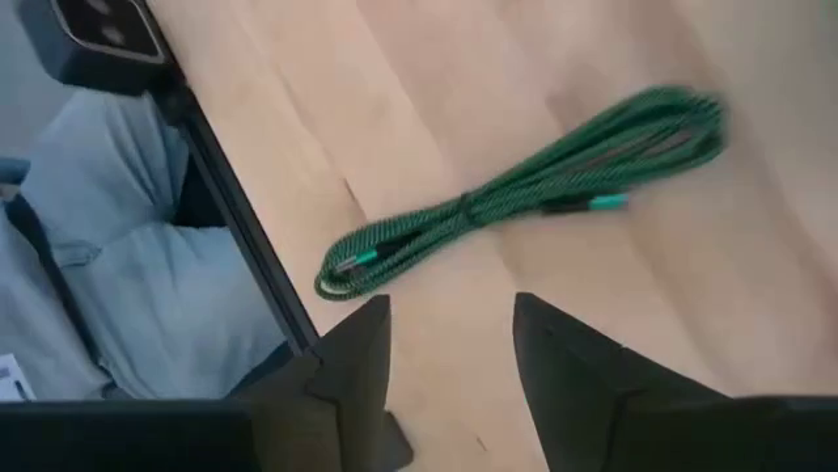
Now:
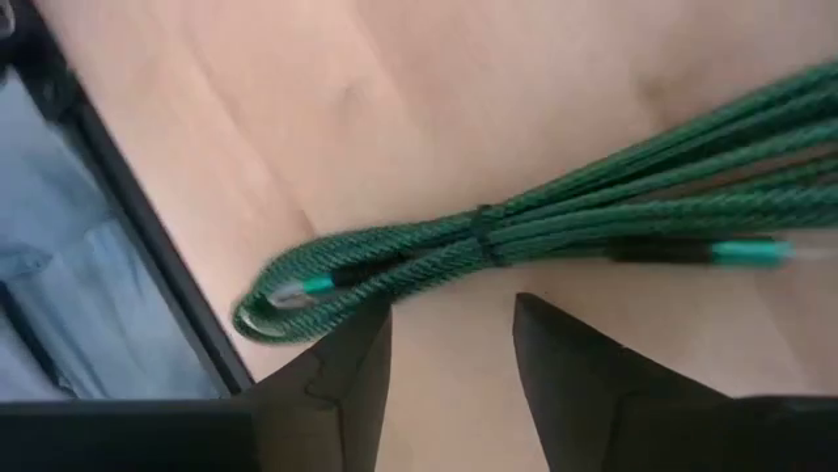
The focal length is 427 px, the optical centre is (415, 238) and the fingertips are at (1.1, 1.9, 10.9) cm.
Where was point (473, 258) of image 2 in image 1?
[462, 225]
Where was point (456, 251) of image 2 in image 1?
[452, 223]
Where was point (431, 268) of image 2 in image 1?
[437, 236]
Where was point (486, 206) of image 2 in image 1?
[468, 193]
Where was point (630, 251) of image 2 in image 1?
[551, 208]
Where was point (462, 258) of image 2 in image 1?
[456, 226]
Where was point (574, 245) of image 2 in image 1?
[519, 209]
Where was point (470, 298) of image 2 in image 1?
[462, 253]
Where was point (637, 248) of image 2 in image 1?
[554, 206]
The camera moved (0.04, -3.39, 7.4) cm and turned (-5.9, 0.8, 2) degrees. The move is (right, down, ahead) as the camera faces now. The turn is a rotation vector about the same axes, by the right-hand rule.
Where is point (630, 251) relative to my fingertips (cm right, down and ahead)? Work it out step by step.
Same point in image 1: (551, 208)
Lens distortion: small
Corrected for the turn = (551, 208) rotated by (5.9, -0.8, -2) degrees = (544, 159)
Shift in y = 159 - 251 = -92 px
Pixels from centre = 159 - 238 = -79 px
Depth = (focal length × move down - pixels from centre × move ahead) / shift = (427 × (-3.39) - (-79) × 7.4) / (-92) = (-1447.53 - (-584.6)) / (-92) = -862.93 / (-92) = 9.4 cm
Right of the camera = (x - centre x) × depth / focal length = (630 - 415) × 9.4 / 427 = 4.7 cm
Down from the camera = (y - centre y) × depth / focal length = (251 - 238) × 9.4 / 427 = 0.3 cm
Offset = (right, down, depth) - fingertips = (4.7, 0.3, 9.4) - (1.1, 1.9, 10.9) = (3.6, -1.6, -1.5) cm
Between the fingers? no
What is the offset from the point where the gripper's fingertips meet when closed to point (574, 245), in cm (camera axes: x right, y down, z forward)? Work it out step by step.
Same point in image 1: (519, 209)
Lens distortion: small
Corrected for the turn = (519, 209) rotated by (5.9, -0.8, -2) degrees = (512, 161)
Shift in y = 161 - 245 = -84 px
Pixels from centre = 161 - 238 = -77 px
Depth = (focal length × move down - pixels from centre × move ahead) / shift = (427 × (-3.39) - (-77) × 7.4) / (-84) = (-1447.53 - (-569.8)) / (-84) = -877.73 / (-84) = 10.4 cm
Right of the camera = (x - centre x) × depth / focal length = (574 - 415) × 10.4 / 427 = 3.9 cm
Down from the camera = (y - centre y) × depth / focal length = (245 - 238) × 10.4 / 427 = 0.2 cm
Offset = (right, down, depth) - fingertips = (3.9, 0.2, 10.4) - (1.1, 1.9, 10.9) = (2.8, -1.7, -0.5) cm
Between the fingers? maybe
